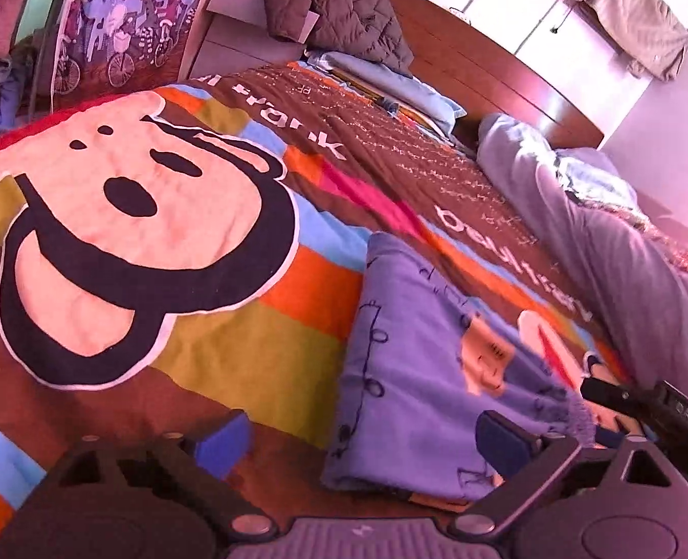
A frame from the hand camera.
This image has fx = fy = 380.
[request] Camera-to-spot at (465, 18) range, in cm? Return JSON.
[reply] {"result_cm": 151.4}
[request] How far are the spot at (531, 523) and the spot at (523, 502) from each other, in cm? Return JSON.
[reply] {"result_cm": 0.9}
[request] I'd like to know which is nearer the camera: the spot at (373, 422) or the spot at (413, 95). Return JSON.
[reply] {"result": "spot at (373, 422)"}
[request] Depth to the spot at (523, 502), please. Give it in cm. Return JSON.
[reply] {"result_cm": 5.9}
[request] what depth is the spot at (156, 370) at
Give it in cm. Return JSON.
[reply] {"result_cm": 14.7}
